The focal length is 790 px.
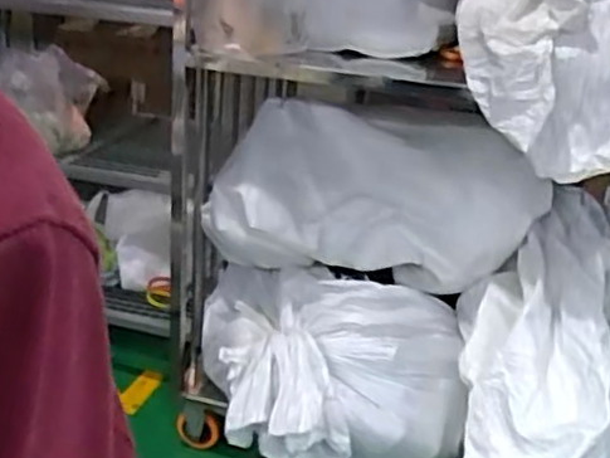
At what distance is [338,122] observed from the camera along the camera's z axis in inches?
69.58

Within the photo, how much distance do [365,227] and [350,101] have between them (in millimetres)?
335

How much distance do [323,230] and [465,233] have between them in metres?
0.295

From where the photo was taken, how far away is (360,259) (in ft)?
5.478

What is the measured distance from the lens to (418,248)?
1.639 meters

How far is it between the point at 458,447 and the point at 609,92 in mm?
705

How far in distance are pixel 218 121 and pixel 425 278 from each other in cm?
68.5

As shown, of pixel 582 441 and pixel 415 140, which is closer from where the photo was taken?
pixel 582 441

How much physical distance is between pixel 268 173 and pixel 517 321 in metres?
0.622

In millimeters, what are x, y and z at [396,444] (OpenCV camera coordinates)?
(177, 417, 1518)

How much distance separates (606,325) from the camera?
1429 mm

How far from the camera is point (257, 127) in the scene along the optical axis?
176.9 cm

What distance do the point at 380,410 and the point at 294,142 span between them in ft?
2.017

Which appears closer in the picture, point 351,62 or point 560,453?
point 560,453

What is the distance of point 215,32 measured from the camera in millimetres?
1547

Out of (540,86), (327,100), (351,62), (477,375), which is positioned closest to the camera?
(540,86)

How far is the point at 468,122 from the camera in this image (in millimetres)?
1764

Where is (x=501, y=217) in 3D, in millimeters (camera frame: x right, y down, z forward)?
(404, -24, 1636)

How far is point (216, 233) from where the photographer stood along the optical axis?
170.8 cm

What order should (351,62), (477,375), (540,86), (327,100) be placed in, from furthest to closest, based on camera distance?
(327,100) → (351,62) → (477,375) → (540,86)

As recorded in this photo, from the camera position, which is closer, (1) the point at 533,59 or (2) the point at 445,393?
(1) the point at 533,59

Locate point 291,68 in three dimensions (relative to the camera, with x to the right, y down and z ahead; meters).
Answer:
(-0.026, -0.296, 1.457)

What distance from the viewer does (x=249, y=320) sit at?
1695mm
